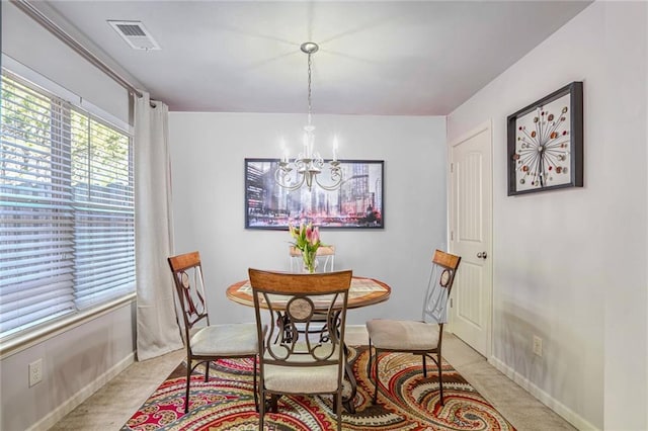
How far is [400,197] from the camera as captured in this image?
12.9 ft

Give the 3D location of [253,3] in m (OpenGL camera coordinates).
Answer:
(-0.39, 1.17, -1.94)

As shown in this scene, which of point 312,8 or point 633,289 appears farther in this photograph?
point 312,8

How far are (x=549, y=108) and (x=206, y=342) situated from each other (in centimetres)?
265

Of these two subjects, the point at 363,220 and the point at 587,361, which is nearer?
the point at 587,361

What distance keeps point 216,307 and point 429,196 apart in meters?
2.64

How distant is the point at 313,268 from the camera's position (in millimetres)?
2494

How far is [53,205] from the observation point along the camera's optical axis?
2.13 m

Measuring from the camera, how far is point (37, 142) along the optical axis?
2043 millimetres

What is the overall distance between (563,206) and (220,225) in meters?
3.09

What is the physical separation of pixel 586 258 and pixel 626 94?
1.05 metres

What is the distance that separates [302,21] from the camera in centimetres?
211

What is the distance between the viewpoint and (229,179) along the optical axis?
3.84 meters

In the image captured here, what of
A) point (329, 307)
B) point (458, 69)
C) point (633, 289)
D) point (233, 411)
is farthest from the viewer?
point (458, 69)

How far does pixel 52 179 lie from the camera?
2.14 meters

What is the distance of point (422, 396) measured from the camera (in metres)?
2.40

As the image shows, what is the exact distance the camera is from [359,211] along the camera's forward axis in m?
3.89

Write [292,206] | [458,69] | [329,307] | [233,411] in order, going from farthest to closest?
[292,206], [458,69], [233,411], [329,307]

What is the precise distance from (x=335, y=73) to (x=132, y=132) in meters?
1.81

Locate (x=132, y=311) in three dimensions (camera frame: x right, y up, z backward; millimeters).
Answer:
(-1604, -800, -2953)

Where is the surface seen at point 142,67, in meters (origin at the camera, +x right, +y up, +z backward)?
(-1.40, 1.14, -2.71)

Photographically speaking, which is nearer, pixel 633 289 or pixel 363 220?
pixel 633 289

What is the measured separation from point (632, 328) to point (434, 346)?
3.66 feet
